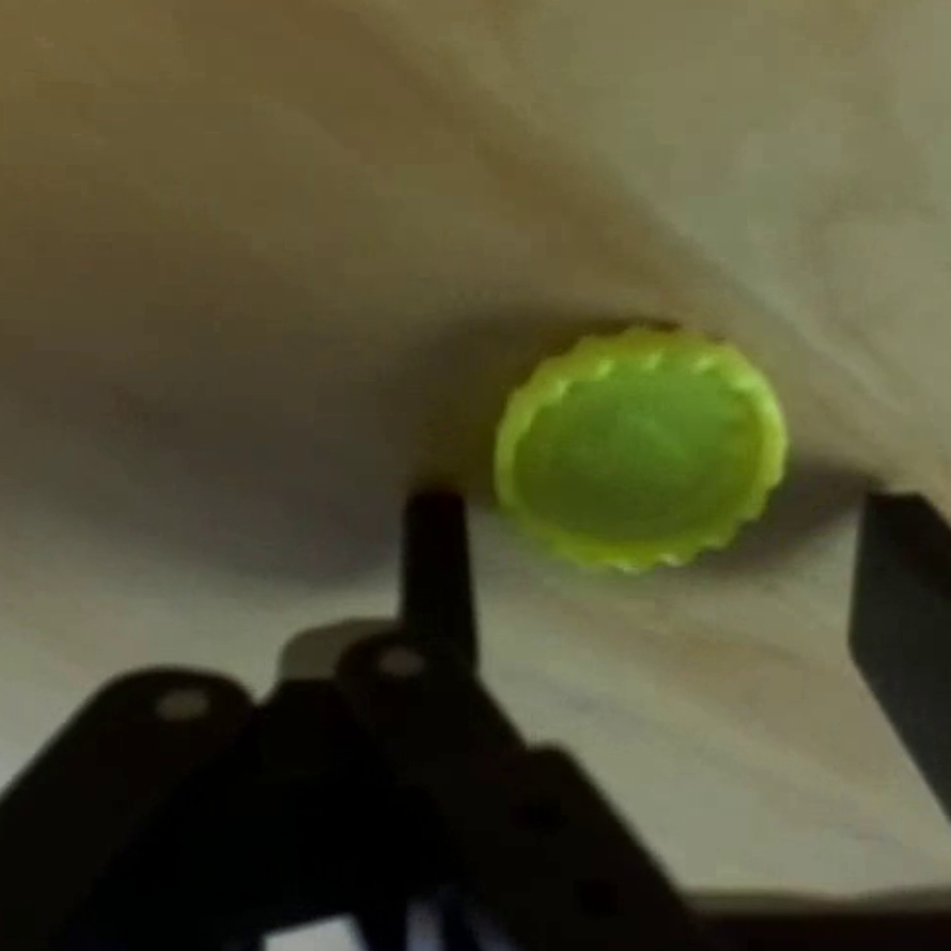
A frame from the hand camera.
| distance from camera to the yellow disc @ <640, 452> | 155 mm. |
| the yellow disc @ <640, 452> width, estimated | 32 mm. |
